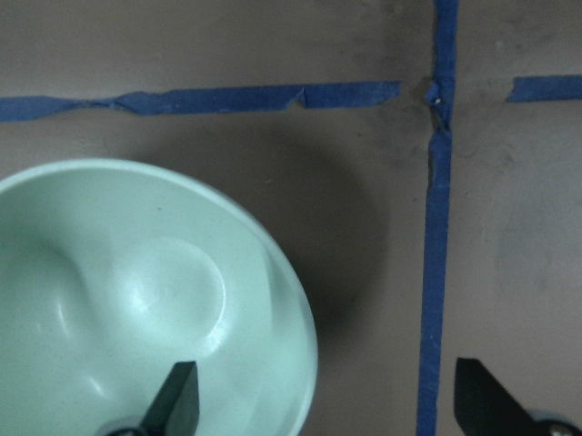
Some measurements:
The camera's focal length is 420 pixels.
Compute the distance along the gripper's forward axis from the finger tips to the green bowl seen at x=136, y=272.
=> 31 mm
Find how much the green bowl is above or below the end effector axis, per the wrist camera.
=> 32 mm up
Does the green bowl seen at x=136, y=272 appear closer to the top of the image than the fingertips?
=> yes
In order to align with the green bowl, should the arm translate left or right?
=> left
